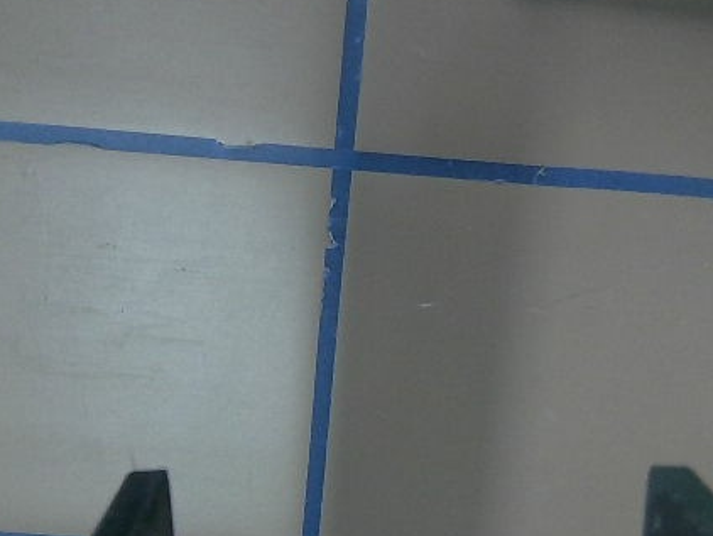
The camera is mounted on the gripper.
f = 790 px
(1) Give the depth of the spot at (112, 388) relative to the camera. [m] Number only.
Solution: 0.427
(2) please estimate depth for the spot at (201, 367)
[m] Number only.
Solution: 0.425
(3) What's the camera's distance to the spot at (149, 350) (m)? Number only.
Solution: 0.422
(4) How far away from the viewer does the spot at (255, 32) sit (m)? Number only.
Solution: 0.382
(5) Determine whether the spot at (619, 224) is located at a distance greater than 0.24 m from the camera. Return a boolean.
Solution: True
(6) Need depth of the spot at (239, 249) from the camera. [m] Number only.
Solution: 0.409
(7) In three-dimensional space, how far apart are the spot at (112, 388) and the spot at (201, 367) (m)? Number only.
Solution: 0.051
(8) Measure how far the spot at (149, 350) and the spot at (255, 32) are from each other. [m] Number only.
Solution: 0.174
